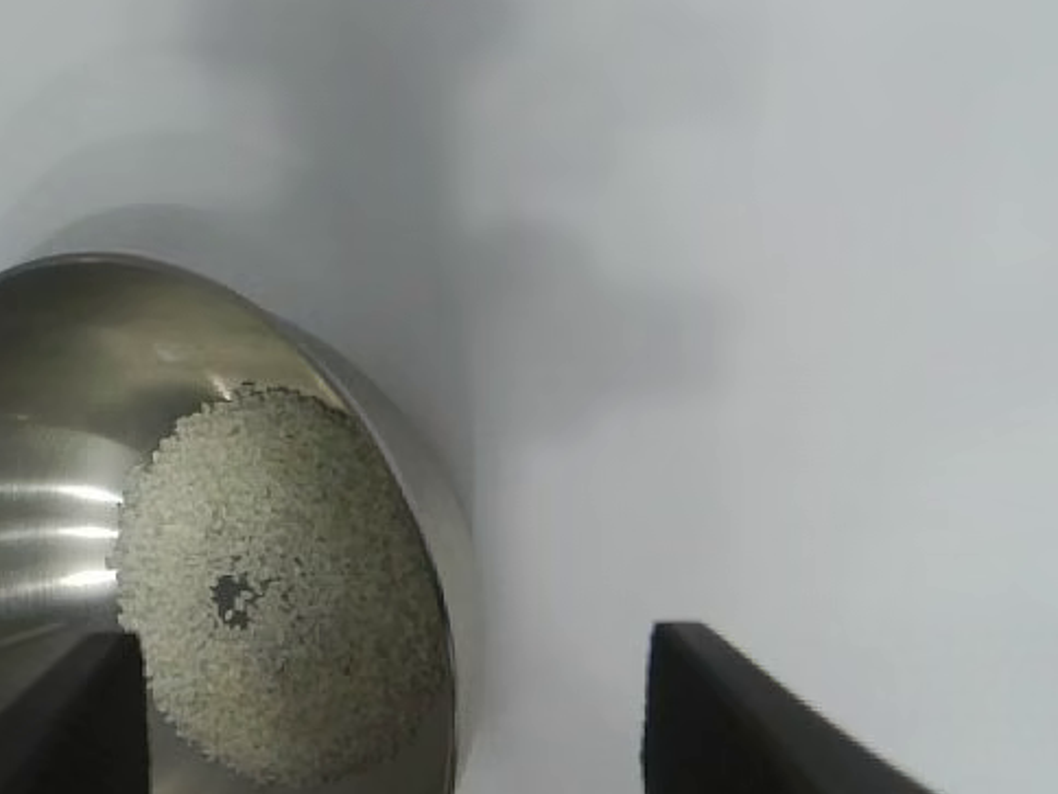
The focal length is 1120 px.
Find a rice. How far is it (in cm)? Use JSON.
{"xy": [276, 585], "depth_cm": 35.2}
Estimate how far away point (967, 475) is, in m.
0.274
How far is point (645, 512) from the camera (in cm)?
30.6
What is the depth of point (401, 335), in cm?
33.7
